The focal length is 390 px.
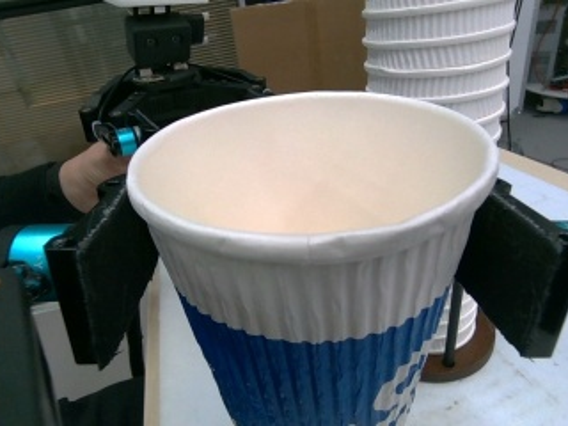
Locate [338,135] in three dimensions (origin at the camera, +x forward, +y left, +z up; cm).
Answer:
(10.4, -1.4, 2.1)

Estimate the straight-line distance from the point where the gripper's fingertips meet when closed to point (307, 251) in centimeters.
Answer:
5.7

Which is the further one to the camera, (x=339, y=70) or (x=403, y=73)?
(x=339, y=70)

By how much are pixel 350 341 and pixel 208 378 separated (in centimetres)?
27.9

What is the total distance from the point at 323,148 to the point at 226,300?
5.5 cm

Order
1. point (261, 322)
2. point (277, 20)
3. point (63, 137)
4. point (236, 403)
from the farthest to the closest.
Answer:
point (63, 137) → point (277, 20) → point (236, 403) → point (261, 322)

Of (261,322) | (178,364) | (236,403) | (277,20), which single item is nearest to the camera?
(261,322)

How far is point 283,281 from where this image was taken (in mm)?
60

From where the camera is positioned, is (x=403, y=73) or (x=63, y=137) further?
(x=63, y=137)

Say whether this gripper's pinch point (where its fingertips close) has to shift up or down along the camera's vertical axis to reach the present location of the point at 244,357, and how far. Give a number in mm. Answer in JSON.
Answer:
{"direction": "down", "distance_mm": 21}

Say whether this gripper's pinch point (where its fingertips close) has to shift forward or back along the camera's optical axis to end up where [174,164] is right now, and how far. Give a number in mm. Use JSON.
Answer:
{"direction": "back", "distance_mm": 23}

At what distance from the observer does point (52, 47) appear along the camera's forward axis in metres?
1.940

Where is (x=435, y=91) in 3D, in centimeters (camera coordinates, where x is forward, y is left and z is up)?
(20.3, -7.8, 6.3)

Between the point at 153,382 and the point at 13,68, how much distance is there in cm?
228.4

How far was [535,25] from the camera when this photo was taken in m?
2.316

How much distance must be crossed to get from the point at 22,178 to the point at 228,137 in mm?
335

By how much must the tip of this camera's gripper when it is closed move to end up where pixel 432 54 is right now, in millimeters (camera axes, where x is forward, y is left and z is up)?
(82, -70, 88)

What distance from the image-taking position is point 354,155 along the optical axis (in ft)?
0.344

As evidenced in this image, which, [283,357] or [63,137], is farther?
[63,137]

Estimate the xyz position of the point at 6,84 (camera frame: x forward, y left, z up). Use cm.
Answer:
(197.0, 147.8, 68.4)

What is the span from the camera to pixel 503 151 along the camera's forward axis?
62.9 cm

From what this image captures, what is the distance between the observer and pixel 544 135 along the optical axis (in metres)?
2.289

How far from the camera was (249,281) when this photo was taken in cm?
6.2

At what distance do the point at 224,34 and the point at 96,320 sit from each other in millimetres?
2167

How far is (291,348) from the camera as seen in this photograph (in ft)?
0.230

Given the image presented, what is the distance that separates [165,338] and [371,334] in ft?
1.086

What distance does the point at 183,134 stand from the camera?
0.092 meters
